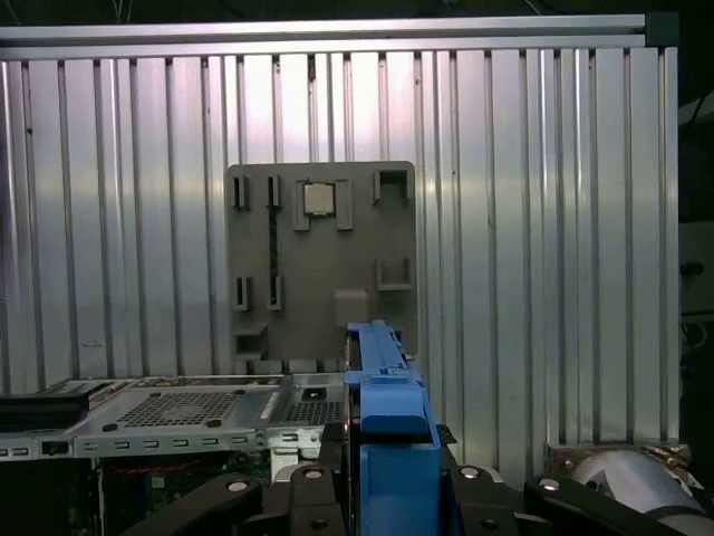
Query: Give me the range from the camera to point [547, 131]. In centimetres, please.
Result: 49.9 centimetres
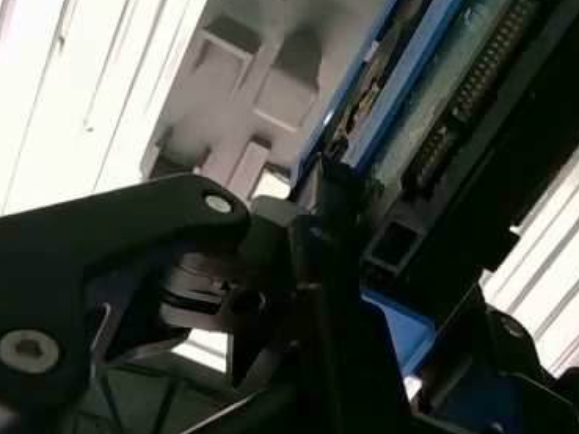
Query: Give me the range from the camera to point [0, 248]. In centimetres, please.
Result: 8.5 centimetres
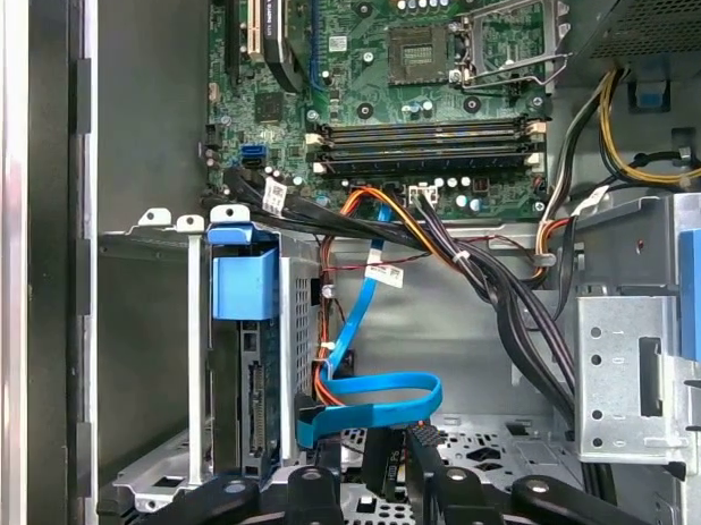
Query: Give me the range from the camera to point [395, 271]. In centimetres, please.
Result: 28.1 centimetres
